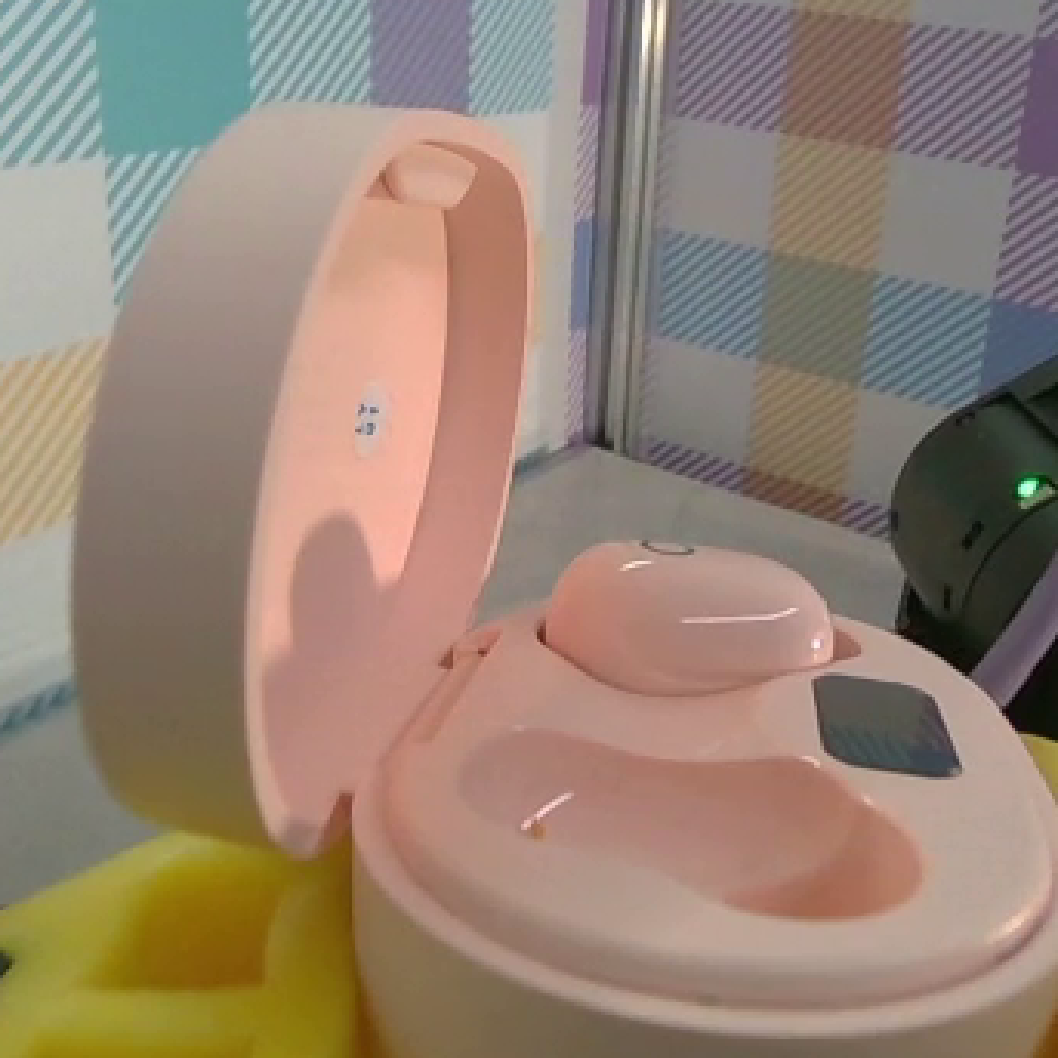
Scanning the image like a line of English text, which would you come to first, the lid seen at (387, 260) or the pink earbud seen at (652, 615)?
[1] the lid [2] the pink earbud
1
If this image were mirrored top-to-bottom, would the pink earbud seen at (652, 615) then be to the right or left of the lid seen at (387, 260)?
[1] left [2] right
2
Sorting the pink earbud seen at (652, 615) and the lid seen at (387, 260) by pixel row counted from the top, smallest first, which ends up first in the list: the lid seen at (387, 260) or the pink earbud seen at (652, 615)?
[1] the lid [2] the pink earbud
1
